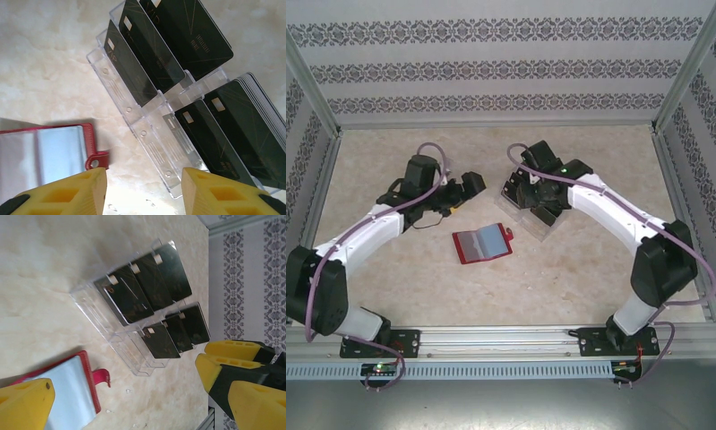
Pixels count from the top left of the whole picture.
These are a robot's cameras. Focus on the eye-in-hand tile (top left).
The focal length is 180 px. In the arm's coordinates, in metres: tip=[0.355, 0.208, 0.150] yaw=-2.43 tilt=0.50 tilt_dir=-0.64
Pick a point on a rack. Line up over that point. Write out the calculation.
Rack: at (152, 139)
Where the gripper would land: (155, 139)
Error right in the picture: about -0.004 m
Error up in the picture: about 0.001 m
Picture right, in the arm's axes = (cos(yaw), sin(yaw)) = (cos(-2.43), sin(-2.43)) = (-0.757, -0.653)
Picture up, in the arm's axes = (-sin(yaw), cos(yaw)) = (0.653, -0.757)
Move = error right * picture right + error up * picture up = -0.004 * (-0.757, -0.653) + 0.001 * (0.653, -0.757) = (0.004, 0.002) m
Target = tip + move = (0.355, 0.208) + (0.004, 0.002) = (0.359, 0.210) m
Length of the move = sqrt(0.004^2 + 0.002^2) = 0.004 m
Lined up to begin with (within 0.02 m)? 0.004 < 0.02, so yes
